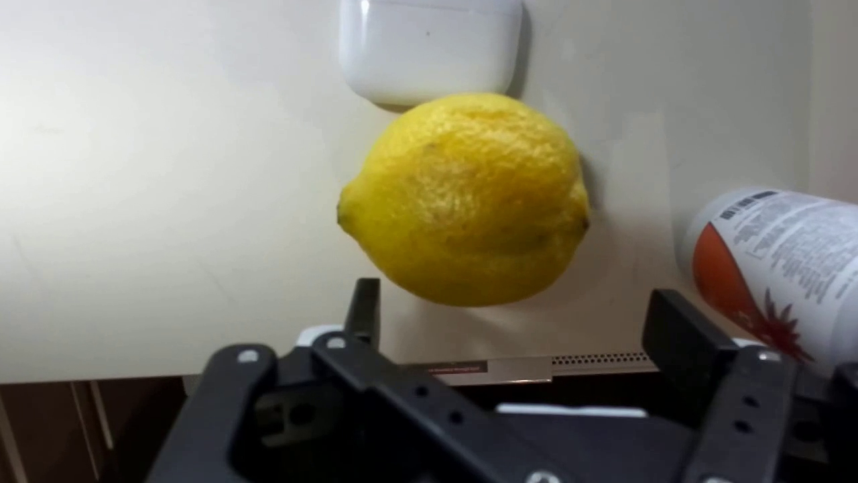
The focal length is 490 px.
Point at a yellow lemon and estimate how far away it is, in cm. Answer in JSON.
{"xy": [466, 200], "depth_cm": 13.2}
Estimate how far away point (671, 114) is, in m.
0.18
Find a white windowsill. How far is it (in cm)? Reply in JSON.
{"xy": [168, 235], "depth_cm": 19.5}
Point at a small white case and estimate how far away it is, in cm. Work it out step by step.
Location: (430, 54)
Endpoints: (338, 55), (517, 55)
Span in the image = 517 − 338 = 179 px
True span ≈ 6.0 cm
Distance = focal length × true span ÷ span in the image = 490 × 6.0 ÷ 179 = 16.4 cm
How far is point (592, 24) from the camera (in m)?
0.17
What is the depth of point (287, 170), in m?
0.19
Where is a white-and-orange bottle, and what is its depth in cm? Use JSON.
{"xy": [784, 269], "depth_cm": 13.3}
